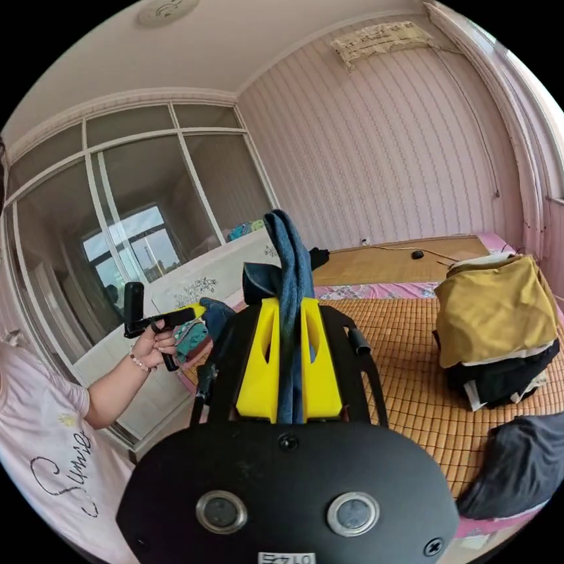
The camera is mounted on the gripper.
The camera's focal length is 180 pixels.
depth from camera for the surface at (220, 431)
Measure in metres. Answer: 0.043 m
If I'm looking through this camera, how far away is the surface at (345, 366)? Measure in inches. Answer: 2.7 in
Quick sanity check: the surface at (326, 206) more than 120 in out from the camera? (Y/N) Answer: N
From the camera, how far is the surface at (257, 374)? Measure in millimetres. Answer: 68 mm
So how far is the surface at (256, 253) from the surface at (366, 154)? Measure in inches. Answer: 58.1 in
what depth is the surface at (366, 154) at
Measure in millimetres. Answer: 1394 mm
